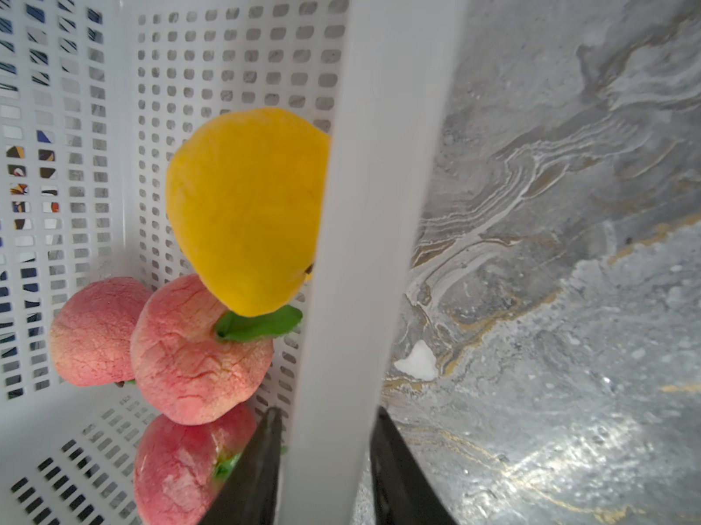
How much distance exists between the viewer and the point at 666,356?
0.115m

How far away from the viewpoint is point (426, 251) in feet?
0.462

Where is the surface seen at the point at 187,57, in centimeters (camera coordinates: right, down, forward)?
(-10.6, -12.4, 18.0)

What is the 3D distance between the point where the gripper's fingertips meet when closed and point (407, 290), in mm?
72

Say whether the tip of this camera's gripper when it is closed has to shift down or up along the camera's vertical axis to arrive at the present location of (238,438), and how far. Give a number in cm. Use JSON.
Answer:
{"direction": "down", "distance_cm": 3.7}

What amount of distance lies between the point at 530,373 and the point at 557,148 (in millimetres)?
86

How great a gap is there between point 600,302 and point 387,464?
102 mm

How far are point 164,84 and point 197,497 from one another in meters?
0.236

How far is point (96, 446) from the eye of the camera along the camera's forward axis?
0.681 ft

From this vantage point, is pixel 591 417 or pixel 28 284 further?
pixel 28 284

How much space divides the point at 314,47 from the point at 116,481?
0.951ft

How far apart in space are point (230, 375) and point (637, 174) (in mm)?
175

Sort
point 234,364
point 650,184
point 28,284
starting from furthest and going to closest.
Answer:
1. point 28,284
2. point 234,364
3. point 650,184

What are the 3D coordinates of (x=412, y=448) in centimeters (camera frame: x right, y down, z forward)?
(3.2, 9.2, 16.1)

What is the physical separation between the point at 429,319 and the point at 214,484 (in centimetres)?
12.8

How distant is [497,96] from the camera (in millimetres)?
120

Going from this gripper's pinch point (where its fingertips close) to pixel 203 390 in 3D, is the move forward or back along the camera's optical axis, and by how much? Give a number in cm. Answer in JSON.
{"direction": "forward", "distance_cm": 4.0}

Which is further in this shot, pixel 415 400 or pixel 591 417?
pixel 415 400

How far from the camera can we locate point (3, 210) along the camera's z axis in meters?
0.177

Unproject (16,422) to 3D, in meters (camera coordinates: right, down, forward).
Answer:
(-0.251, 0.113, 0.204)

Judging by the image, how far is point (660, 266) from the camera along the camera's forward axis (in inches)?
4.39

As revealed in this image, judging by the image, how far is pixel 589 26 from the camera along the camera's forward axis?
0.350 ft

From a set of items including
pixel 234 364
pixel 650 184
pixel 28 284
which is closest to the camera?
pixel 650 184

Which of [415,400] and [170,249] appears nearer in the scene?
[415,400]

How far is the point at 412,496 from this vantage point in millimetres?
63

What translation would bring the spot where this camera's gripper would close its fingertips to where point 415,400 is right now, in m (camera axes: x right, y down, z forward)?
(0.039, 0.018, 0.060)

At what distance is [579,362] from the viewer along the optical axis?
0.413 ft
